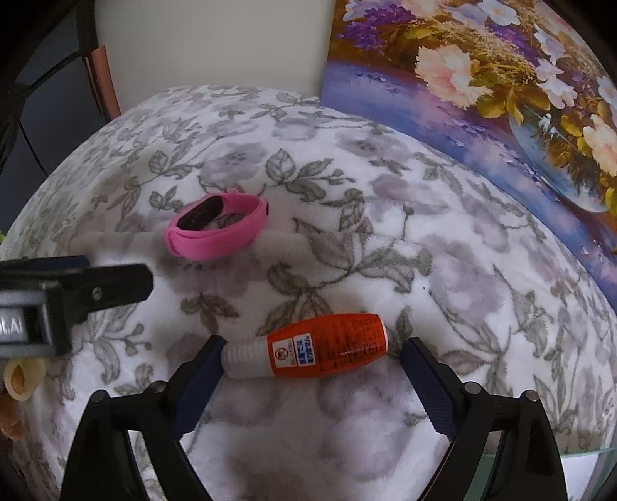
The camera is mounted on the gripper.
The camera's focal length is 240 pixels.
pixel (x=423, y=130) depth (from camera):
21.2 cm
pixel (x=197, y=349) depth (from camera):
11.1 cm
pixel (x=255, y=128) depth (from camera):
22.3 cm
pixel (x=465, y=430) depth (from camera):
4.6 cm
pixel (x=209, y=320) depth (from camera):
11.9 cm
